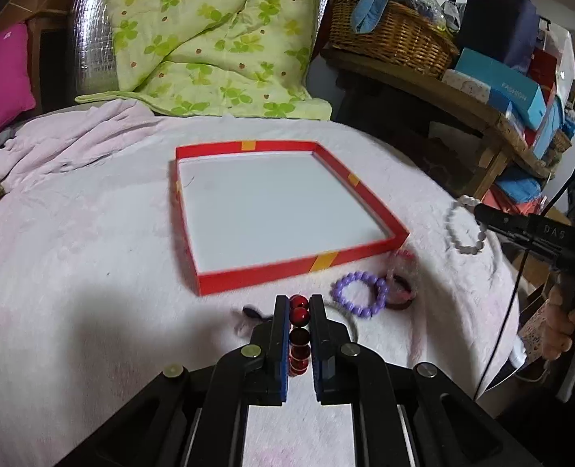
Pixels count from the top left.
Checking: how far is the wicker basket @ (389,37) from the green quilt @ (206,41)? I need it in m. A rough figure will do. 0.59m.
In the actual world, the spot at (105,206) is how far from the red tray @ (255,272)? I need it in m. A rough figure will do. 0.24m.
camera to the red tray @ (255,272) distance pls
I need it in m. A rough figure will do. 0.22m.
Can you tell how far the green quilt @ (206,41) is from the camera? I need it in m. A rough figure will do. 0.63m.
How far is the spot at (450,308) located from the spot at (423,274)? I need it in m. A rough figure will do. 0.06m.
